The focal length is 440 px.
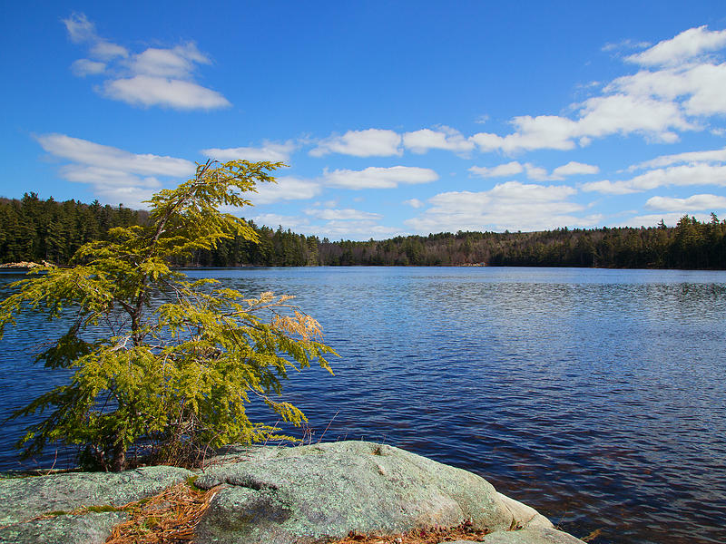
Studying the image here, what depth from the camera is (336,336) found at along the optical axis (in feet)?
88.0

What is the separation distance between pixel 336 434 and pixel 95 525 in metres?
7.84

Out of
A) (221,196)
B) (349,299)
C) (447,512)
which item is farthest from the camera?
(349,299)

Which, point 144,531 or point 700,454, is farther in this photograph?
point 700,454

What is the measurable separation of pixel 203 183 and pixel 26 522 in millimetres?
5256

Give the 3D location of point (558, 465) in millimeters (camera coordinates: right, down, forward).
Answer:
(4538, 4496, 10083)

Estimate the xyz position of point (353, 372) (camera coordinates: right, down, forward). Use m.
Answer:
(-0.38, 4.23, 18.63)

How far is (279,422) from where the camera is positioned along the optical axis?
12.9 m

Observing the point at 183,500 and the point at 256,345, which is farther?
the point at 256,345

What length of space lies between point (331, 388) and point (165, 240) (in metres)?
10.1

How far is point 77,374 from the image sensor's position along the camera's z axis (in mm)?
6350

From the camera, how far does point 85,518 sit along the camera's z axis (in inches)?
185

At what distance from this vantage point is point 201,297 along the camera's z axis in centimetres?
818

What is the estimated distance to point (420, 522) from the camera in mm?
5406

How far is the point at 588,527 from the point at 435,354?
14383mm

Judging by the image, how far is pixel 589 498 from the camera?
28.4 ft

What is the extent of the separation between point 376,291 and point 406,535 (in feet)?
188

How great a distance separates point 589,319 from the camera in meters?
33.6

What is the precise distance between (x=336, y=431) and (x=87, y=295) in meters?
7.71

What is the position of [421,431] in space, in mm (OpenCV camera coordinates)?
(1646, 4458, 12298)

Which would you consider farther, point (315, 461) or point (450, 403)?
point (450, 403)

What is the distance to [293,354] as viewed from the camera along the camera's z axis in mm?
8151

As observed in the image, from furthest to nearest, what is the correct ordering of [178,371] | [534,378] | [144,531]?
[534,378]
[178,371]
[144,531]
